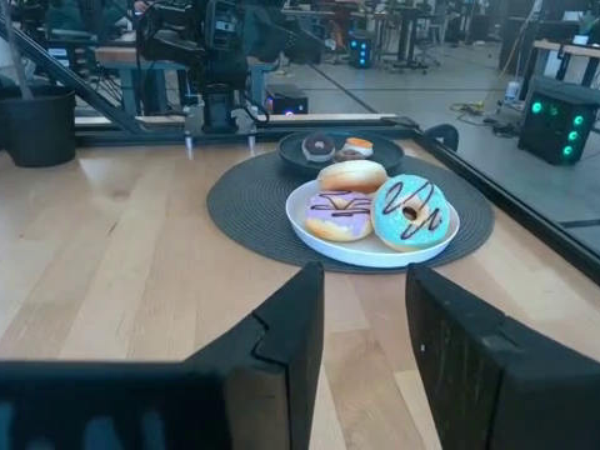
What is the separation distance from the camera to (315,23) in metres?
0.629

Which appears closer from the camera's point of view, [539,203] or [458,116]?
[539,203]

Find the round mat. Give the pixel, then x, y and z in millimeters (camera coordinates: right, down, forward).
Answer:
[243, 199], at (-71, -33, 523)

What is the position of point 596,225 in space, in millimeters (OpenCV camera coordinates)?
(1803, 4, 2328)

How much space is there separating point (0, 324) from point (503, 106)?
4737 mm

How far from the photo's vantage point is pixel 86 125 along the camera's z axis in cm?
70.5

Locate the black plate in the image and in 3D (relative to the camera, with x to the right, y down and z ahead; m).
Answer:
[294,158], at (-0.007, -0.102, 0.619)

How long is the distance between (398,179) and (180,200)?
10.72 inches

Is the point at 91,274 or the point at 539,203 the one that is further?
the point at 539,203

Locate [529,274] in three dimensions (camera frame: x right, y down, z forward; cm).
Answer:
(23.0, 4.9, 38.9)

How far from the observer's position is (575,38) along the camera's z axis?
354.7 cm

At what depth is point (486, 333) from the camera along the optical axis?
68mm

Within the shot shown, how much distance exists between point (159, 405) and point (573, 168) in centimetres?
390.0

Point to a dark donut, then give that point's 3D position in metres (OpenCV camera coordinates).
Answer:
[318,148], at (0.028, -0.115, 0.610)

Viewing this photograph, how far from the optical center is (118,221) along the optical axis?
47.5cm

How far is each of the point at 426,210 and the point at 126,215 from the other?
0.340 metres

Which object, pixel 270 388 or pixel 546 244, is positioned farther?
pixel 546 244

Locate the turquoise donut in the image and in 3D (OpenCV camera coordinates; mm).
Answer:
(408, 209), at (111, -16, 408)

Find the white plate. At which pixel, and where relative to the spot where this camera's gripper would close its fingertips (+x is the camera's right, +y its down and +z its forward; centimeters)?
(370,255), offset (4.9, 1.0, 27.3)

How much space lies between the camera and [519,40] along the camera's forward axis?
13.990ft

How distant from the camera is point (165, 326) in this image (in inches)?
12.97

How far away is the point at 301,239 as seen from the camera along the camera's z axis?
1.441 ft

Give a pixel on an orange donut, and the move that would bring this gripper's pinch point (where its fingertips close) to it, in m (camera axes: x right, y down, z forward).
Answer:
[358, 148], offset (0.074, -0.139, 0.525)
